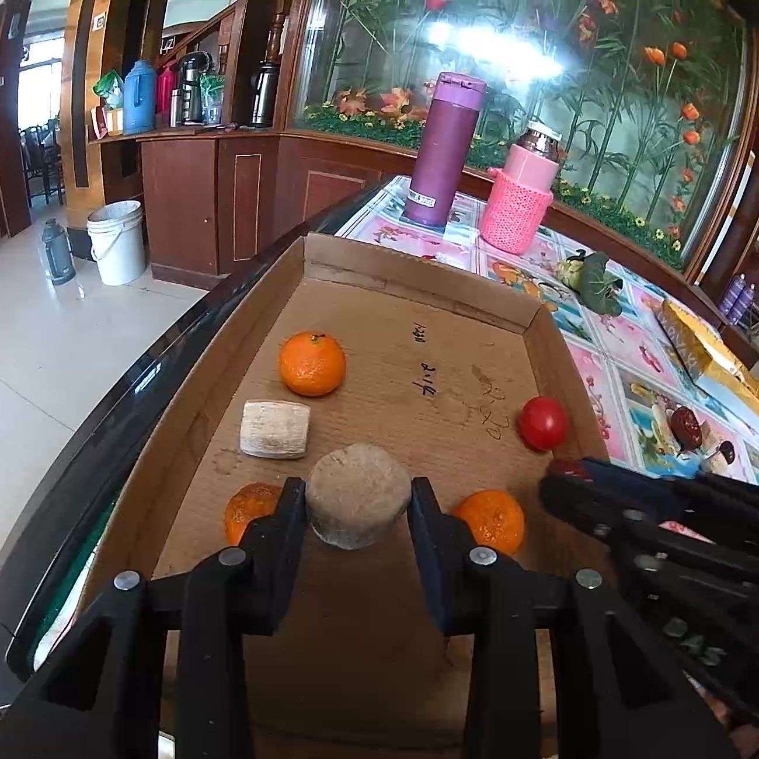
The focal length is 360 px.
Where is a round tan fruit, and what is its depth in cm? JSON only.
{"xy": [359, 493], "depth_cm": 10.8}
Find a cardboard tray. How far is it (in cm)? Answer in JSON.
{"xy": [418, 292], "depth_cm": 27.8}
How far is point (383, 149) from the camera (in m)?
1.05
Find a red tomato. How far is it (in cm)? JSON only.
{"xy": [543, 423], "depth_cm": 18.5}
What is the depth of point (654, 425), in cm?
24.6
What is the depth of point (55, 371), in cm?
104.5
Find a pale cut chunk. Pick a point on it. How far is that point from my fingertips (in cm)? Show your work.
Where the fingertips would meet: at (357, 486), depth ≈ 13.1 cm
Pale cut chunk: at (275, 429), depth ≈ 14.8 cm
Ahead = object depth - fingertip depth = 14.8 - 13.1 = 1.7 cm
Right of the fingertips ≈ -3.5 cm
Down from the fingertips ≈ -2.0 cm
Straight-line distance = sqrt(ahead^2 + right^2 + down^2) = sqrt(1.7^2 + (-3.5)^2 + (-2.0)^2) = 4.4 cm
